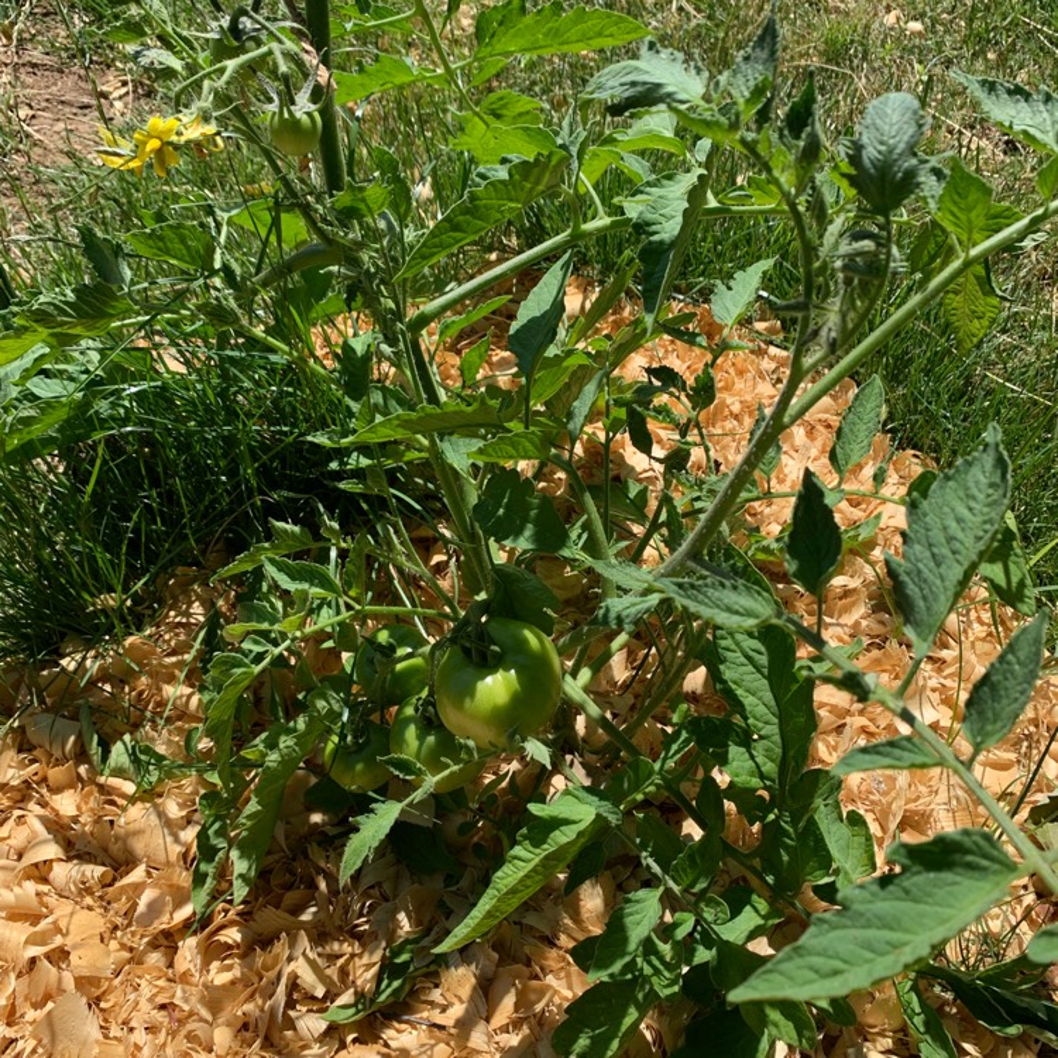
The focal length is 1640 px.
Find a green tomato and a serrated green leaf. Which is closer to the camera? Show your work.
Green tomato: at (500, 686), depth ≈ 77.7 cm
Serrated green leaf: at (889, 920), depth ≈ 55.5 cm
Compare the depths: 55.5 < 77.7
Closer: serrated green leaf
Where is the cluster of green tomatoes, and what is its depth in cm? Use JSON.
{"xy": [453, 707], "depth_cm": 79.0}
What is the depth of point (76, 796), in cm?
98.0
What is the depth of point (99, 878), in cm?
94.0
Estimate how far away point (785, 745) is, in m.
0.768
